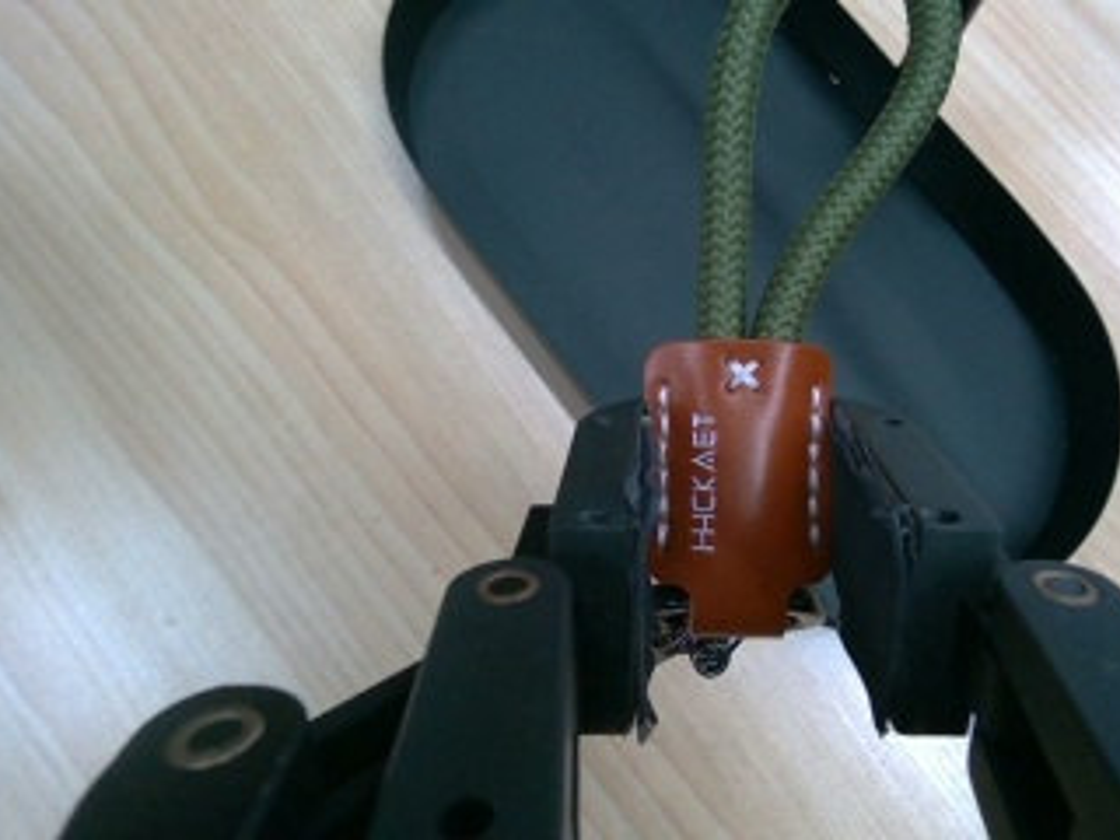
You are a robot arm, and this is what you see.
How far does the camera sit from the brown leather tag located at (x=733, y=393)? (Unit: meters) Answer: 0.083 meters
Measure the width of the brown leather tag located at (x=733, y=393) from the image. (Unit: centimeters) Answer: 1.9 centimeters
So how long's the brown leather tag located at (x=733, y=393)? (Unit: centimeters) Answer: 3.2 centimeters
